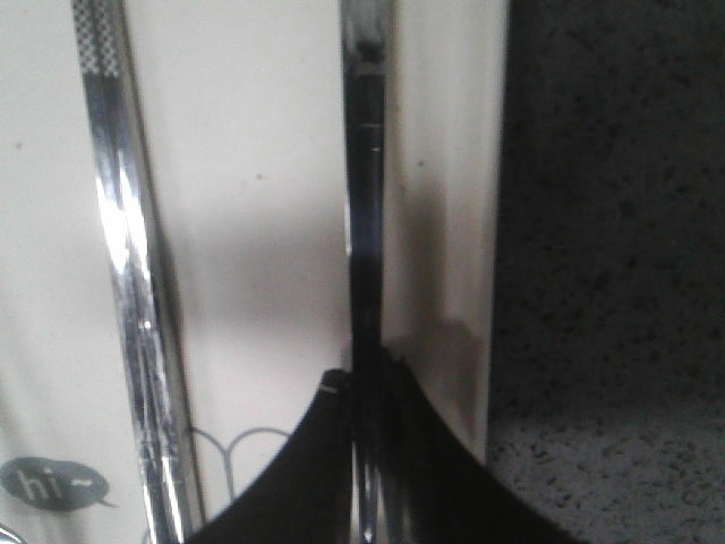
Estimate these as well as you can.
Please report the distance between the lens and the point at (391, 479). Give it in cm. 7.4
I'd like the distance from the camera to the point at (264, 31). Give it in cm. 10.6
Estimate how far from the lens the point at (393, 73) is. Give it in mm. 105
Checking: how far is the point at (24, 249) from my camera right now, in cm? 12.9
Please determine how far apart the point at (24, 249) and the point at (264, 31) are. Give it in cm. 7.5
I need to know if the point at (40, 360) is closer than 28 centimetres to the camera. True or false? true
